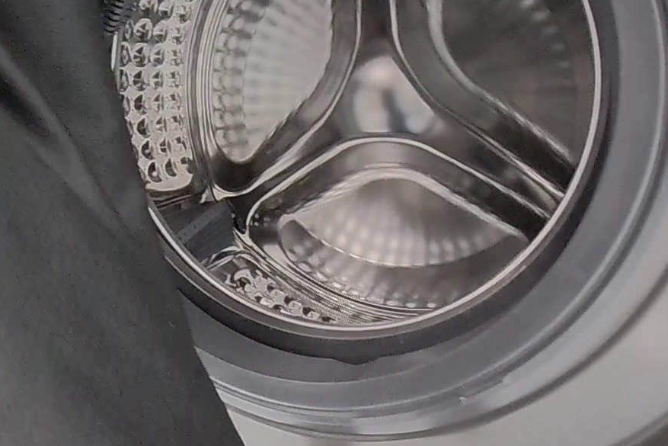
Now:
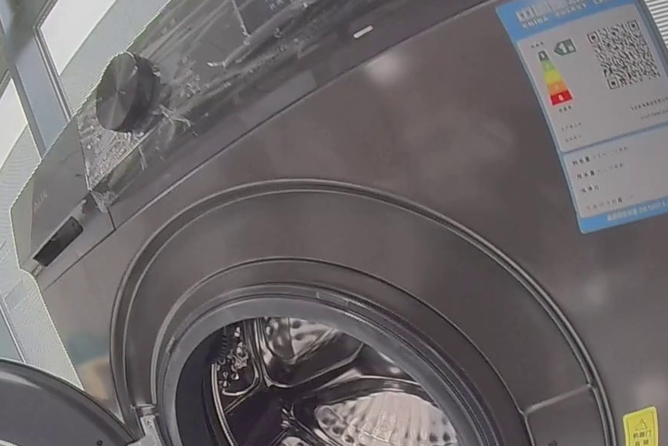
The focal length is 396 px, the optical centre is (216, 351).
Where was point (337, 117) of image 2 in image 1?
out of view
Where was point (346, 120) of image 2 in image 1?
out of view
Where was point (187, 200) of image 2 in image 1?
out of view
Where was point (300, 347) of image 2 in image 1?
[258, 129]
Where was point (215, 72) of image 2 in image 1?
out of view
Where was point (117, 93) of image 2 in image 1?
out of view
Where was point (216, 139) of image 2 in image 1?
out of view
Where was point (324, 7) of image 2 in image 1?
out of view
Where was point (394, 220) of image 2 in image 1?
out of view
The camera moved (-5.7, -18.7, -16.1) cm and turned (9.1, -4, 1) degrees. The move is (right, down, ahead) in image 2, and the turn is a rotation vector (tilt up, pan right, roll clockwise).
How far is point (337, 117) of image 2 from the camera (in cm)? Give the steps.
In image 1: out of view, so can't triangulate
Depth ≈ 18.6 cm
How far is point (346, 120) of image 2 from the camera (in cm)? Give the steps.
In image 1: out of view, so can't triangulate
Depth ≈ 18.4 cm
